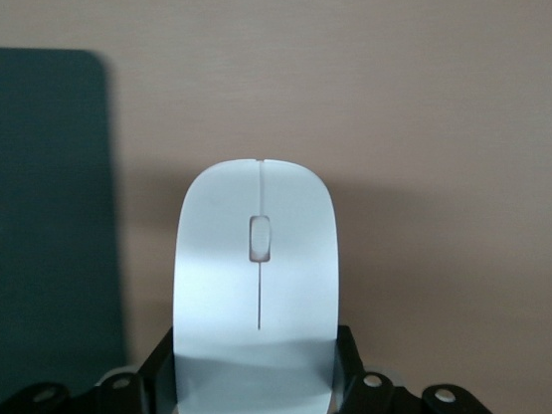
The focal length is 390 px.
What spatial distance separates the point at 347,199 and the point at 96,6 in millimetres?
156

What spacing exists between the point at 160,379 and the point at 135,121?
0.12m

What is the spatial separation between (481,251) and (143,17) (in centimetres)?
21.8

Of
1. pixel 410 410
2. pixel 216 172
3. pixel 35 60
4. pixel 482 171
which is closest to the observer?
pixel 410 410

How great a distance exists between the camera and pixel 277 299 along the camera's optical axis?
0.13 meters

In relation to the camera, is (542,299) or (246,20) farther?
(542,299)

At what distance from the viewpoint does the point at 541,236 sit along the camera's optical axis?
216mm

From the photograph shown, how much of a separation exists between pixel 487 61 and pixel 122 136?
0.19 meters

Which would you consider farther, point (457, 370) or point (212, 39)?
point (457, 370)

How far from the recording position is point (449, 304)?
0.22 meters

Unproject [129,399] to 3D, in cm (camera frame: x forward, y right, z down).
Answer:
(10.8, -4.0, 5.3)

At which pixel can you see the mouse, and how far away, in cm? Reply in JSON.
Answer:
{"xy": [257, 296], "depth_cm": 13.0}

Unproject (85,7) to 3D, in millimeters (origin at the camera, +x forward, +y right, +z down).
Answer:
(182, -91, -95)

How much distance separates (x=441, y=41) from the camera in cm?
19.2

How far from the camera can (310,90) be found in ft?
0.64

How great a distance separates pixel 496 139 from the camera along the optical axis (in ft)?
0.67

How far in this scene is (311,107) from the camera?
19.6cm

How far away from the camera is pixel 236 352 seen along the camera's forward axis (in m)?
0.13
